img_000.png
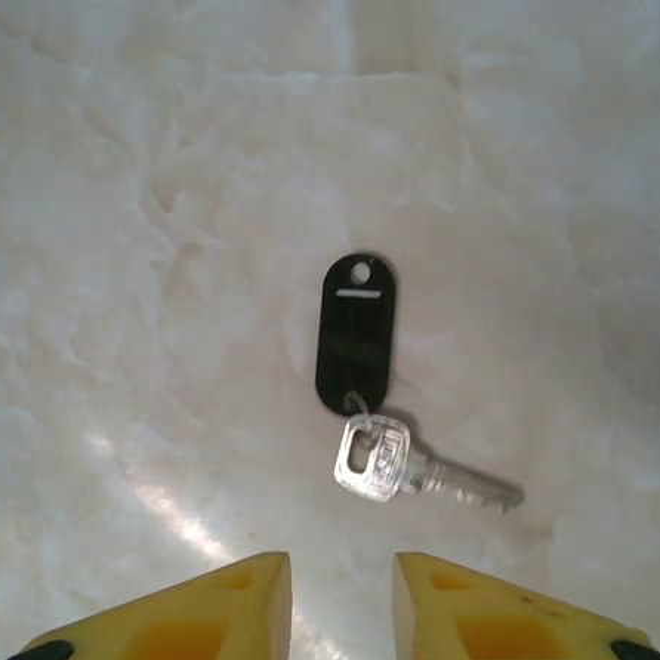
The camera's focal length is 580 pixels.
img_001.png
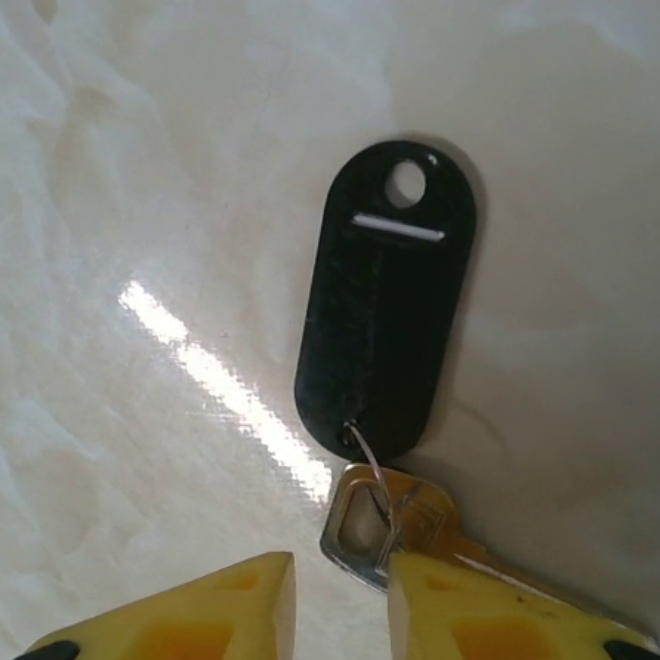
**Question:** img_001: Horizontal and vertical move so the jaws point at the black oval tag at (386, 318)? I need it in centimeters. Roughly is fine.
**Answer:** right 1 / up 4

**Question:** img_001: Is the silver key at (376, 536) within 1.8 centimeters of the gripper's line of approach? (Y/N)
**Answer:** Y.

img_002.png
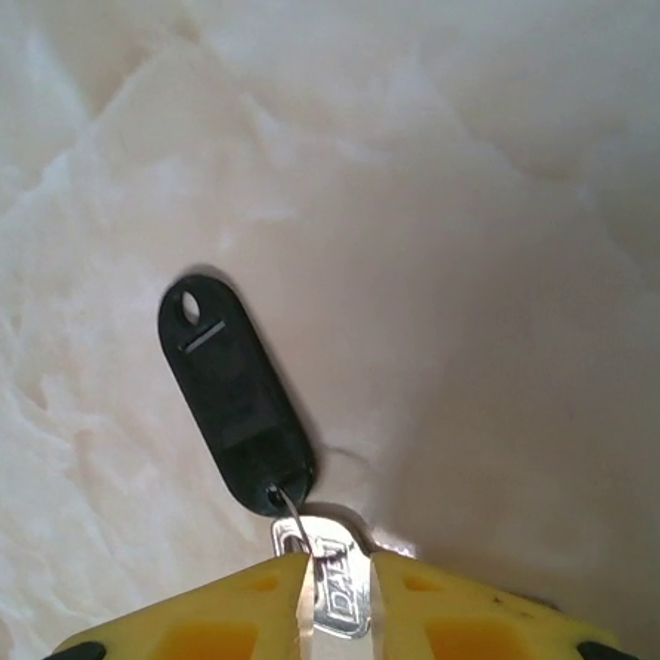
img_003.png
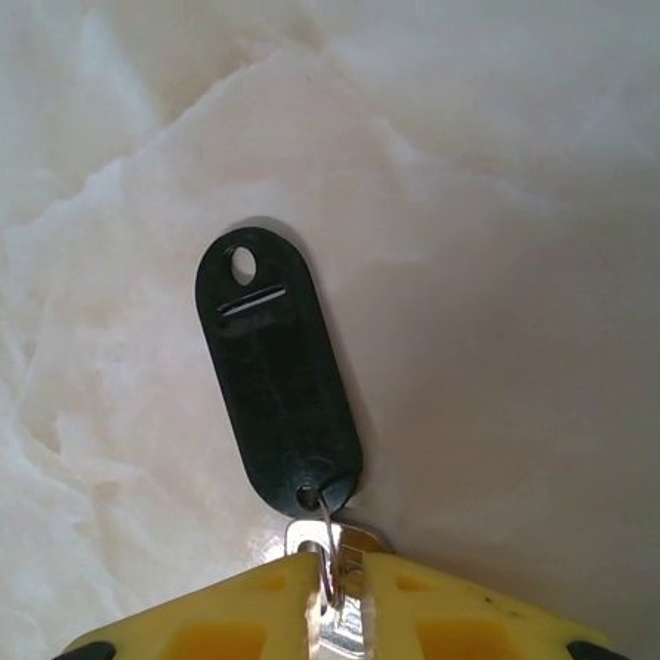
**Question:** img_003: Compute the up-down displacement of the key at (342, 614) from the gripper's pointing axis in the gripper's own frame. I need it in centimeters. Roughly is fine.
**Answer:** down 1

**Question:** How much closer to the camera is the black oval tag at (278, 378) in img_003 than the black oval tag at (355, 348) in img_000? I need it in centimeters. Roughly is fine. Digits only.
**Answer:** 8

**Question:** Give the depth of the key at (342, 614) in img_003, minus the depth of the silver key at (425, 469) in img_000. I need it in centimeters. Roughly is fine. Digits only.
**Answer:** -7

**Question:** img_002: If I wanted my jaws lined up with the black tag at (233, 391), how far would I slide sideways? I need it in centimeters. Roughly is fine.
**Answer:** left 2

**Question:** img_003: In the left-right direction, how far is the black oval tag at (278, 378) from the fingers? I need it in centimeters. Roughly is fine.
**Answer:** left 1

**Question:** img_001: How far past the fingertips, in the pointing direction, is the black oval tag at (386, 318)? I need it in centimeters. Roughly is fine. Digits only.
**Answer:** 1

